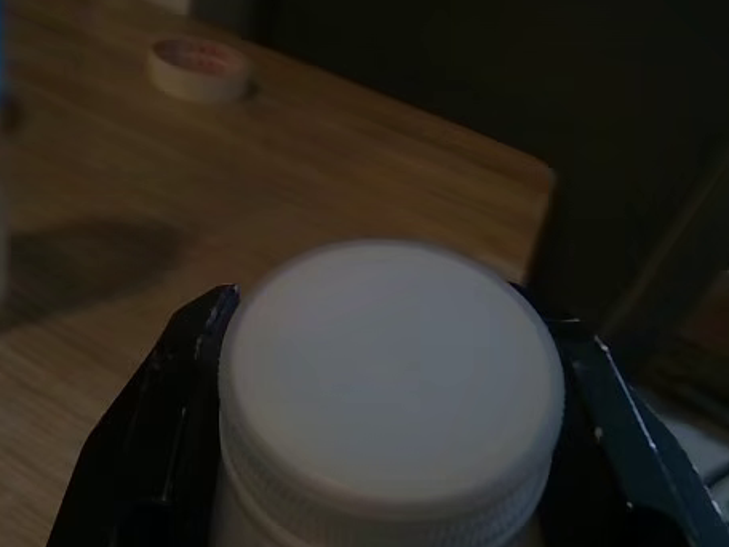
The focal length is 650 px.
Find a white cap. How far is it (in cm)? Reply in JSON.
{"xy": [390, 379], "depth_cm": 6.5}
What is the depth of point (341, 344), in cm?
6.8
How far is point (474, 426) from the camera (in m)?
0.062
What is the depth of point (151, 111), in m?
0.453
